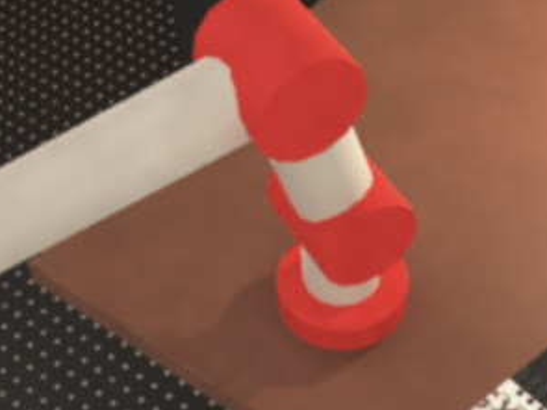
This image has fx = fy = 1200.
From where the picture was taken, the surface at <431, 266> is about 1047 mm away.
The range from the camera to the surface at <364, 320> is 970 mm.
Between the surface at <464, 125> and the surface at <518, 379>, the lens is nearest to the surface at <518, 379>.
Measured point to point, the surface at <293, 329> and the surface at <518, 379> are 185 mm apart.
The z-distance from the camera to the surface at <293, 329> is 999 mm.
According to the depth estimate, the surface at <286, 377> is 978 mm from the camera.
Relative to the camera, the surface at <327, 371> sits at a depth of 980 mm.
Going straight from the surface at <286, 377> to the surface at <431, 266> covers 168 mm.
